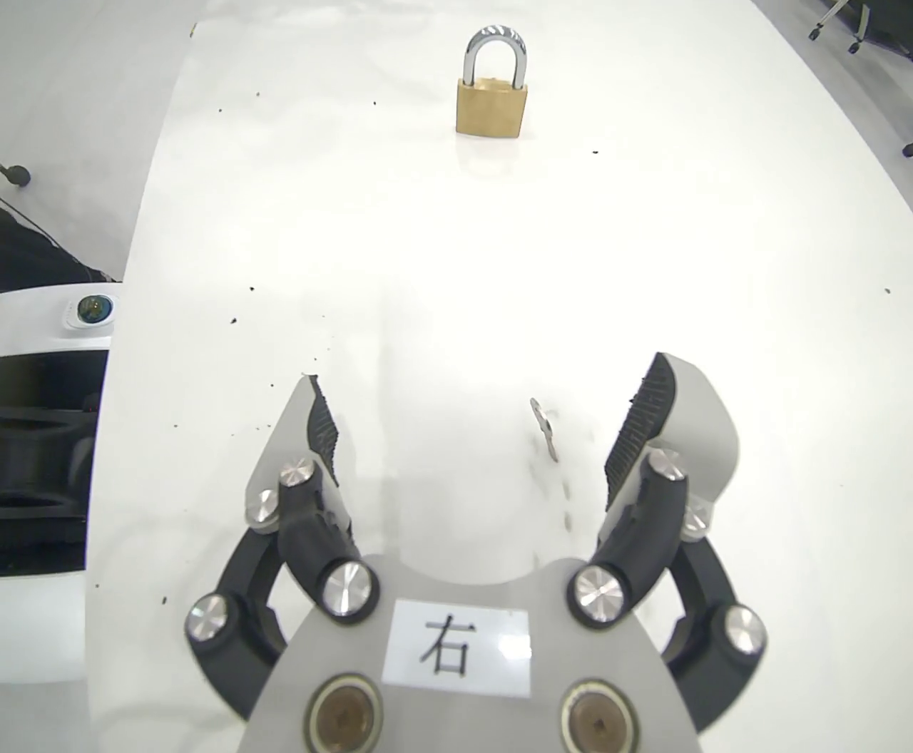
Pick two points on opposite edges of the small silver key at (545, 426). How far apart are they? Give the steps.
Actual size ~ 3.2 cm
Opposite edges: (534, 398), (558, 460)
Apparent size = sqrt((558 - 534)**2 + (460 - 398)**2) = 66 px
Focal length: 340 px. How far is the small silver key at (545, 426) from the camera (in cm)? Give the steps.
Distance = focal length * actual size / apparent size = 340 * 3.2 / 66 = 16.5 cm
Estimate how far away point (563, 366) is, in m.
0.177
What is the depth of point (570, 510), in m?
0.154
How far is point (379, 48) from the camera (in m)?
0.266
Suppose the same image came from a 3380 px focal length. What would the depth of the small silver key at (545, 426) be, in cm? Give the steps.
Distance = focal length * actual size / apparent size = 3380 * 3.2 / 66 = 163.9 cm
